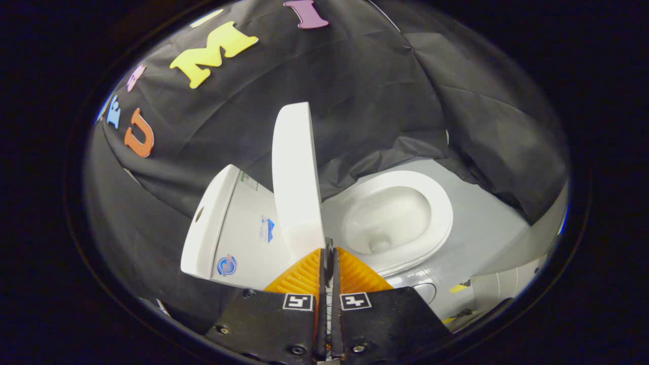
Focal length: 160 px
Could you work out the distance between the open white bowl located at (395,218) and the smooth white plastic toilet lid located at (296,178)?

542 mm.

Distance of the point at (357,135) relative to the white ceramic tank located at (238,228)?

912 mm.

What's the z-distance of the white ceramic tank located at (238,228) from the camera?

323 mm.

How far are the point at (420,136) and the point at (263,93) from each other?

981 mm.

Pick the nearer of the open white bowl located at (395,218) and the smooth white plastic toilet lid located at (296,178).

The smooth white plastic toilet lid.

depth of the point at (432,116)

756 mm.

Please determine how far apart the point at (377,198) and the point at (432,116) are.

737 mm.

